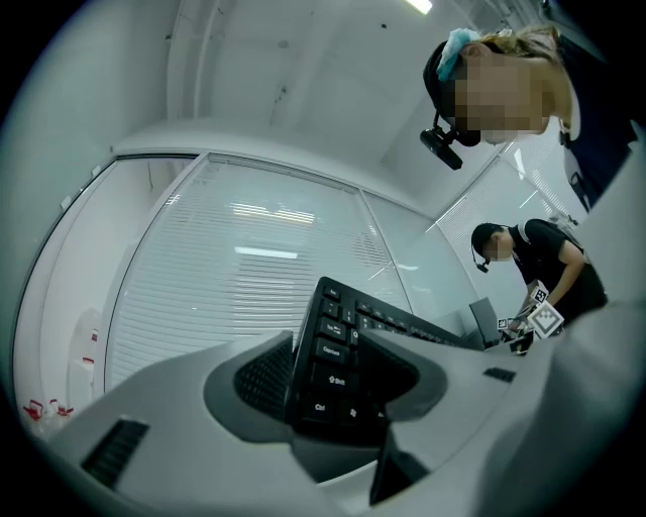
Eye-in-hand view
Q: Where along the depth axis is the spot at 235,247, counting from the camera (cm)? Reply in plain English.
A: Looking through the camera, the spot at 235,247 is about 53.9 centimetres away.
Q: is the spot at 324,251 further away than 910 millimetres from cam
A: no
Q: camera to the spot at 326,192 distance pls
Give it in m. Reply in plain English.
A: The depth of the spot at 326,192 is 1.055 metres.
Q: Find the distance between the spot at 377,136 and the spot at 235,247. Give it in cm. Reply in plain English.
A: The vector from the spot at 377,136 to the spot at 235,247 has a length of 244.1 centimetres.
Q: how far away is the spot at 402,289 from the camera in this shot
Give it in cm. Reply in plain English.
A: In this image, the depth of the spot at 402,289 is roughly 75.9 centimetres.
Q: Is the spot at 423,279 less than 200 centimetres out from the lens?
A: yes
